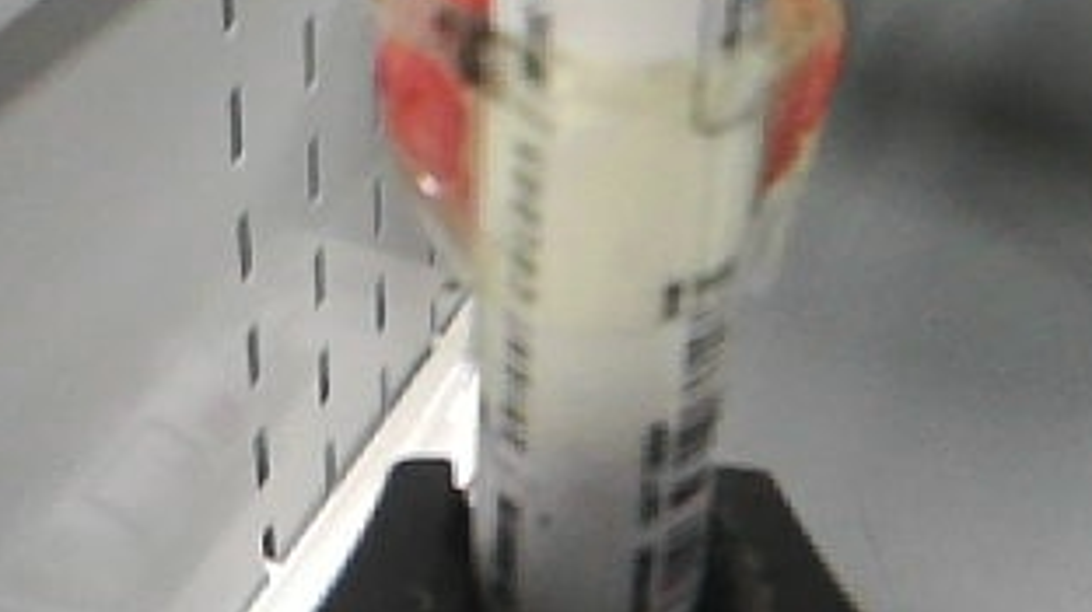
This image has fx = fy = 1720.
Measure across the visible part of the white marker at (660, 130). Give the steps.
Physical size: about 1.5 cm
Endpoints: (484, 114), (759, 139)
Size in pixels = sqrt((759 - 484)^2 + (139 - 114)^2) = 276 px
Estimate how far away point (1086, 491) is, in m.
1.298
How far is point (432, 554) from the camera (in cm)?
9.7
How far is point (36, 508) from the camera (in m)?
0.415
